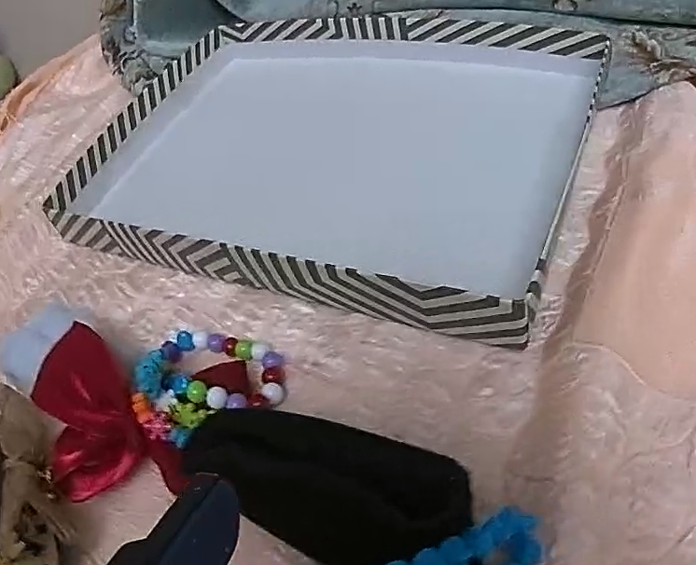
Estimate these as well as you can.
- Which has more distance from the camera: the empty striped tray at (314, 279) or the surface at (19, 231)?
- the surface at (19, 231)
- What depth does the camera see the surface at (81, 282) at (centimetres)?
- 35.0 cm
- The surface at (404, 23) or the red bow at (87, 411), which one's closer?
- the red bow at (87, 411)
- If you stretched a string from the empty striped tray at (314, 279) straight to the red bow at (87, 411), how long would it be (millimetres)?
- 124 mm
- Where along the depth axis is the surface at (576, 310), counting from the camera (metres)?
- 0.232 m
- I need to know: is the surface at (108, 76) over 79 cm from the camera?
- no
